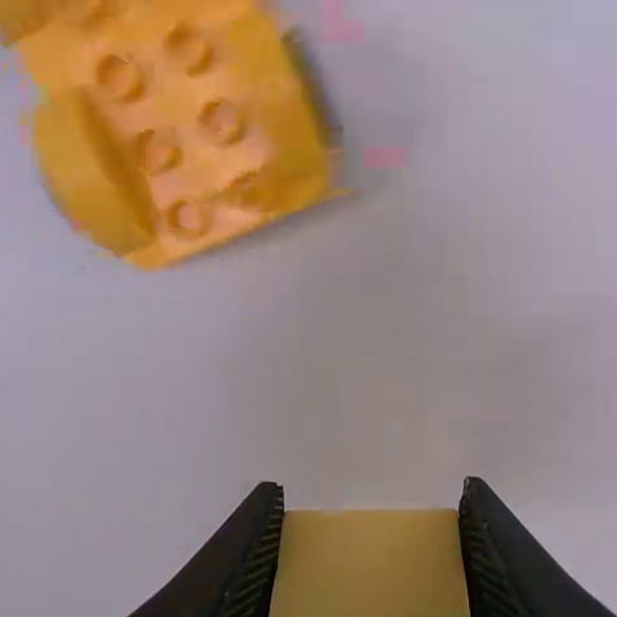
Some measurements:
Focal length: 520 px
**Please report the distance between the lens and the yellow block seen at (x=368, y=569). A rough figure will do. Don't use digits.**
eighty-three millimetres

